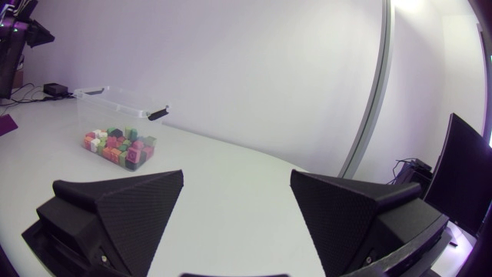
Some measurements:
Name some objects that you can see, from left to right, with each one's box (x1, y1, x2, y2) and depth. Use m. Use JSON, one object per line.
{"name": "clear plastic box", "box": [74, 86, 168, 171], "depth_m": 0.354}
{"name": "colored cube", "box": [91, 138, 101, 152], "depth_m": 0.379}
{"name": "colored cube", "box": [102, 147, 111, 160], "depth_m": 0.387}
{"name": "colored cube", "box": [107, 136, 117, 148], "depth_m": 0.376}
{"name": "colored cube", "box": [111, 149, 121, 164], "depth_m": 0.387}
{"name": "colored cube", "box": [126, 147, 141, 164], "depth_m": 0.390}
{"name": "colored cube", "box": [131, 140, 144, 150], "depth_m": 0.388}
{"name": "colored cube", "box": [141, 147, 154, 160], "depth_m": 0.471}
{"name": "colored cube", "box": [144, 136, 157, 147], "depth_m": 0.455}

